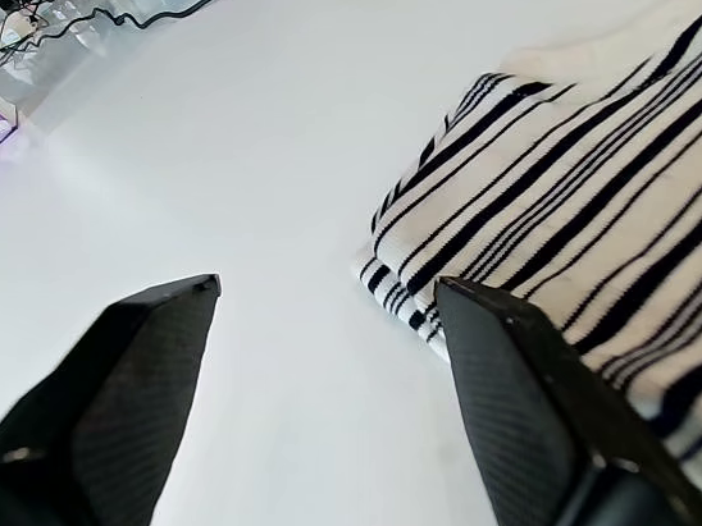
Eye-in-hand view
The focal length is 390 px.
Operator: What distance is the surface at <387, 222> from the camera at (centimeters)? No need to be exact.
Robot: 15 centimetres
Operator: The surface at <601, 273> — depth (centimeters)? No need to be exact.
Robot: 11 centimetres
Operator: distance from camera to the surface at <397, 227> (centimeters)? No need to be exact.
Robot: 15 centimetres
